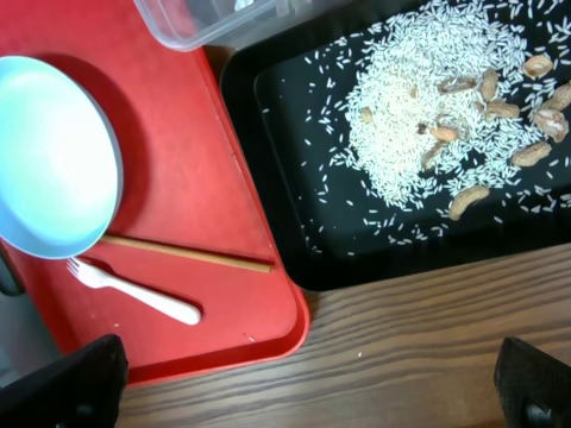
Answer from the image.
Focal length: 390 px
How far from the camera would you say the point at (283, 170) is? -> Roughly 12.6 inches
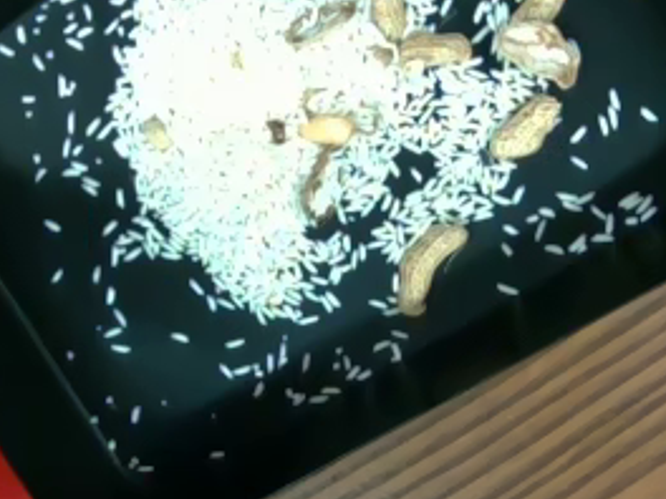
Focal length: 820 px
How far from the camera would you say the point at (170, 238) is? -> Roughly 11.0 inches
